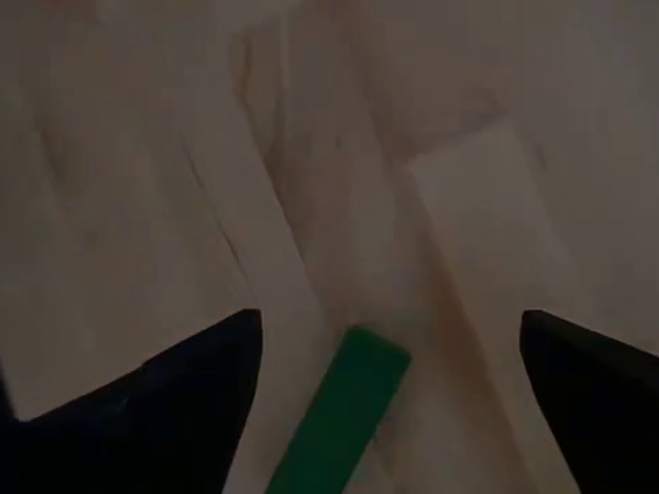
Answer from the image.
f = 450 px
<question>camera to the spot at (x=600, y=222) distance pls
Roughly is fine.</question>
<answer>0.15 m</answer>
<question>What's nearer the camera in this picture, the spot at (x=172, y=177) or the spot at (x=634, y=213)?</question>
<answer>the spot at (x=634, y=213)</answer>
<question>distance from camera to the spot at (x=324, y=240)? Roughly is fine.</question>
<answer>0.18 m</answer>
<question>Distance from the spot at (x=603, y=29) to the spot at (x=239, y=168)? Roughly is fine.</question>
<answer>0.15 m</answer>
<question>Report the depth value at the spot at (x=239, y=168). Roughly is fine.</question>
<answer>0.19 m</answer>
